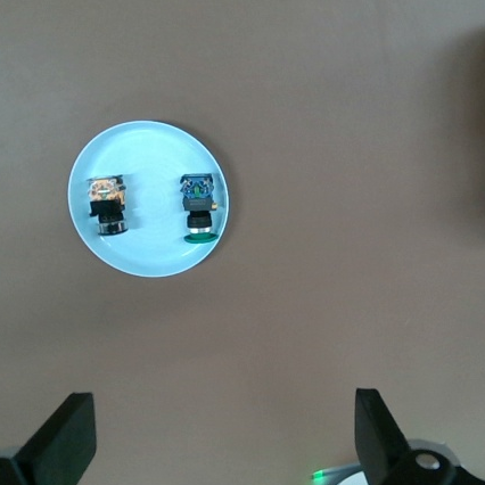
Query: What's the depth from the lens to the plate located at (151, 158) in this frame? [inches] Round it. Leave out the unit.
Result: 20
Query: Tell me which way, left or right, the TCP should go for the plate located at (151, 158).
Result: left
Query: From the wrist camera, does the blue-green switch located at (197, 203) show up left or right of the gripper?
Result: left
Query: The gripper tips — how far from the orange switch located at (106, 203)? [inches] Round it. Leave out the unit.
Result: 15
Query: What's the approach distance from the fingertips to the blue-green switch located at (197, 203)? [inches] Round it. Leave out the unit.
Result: 13
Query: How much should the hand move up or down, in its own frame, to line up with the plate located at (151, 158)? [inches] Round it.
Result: 5 up
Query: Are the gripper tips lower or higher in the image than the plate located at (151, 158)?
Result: lower
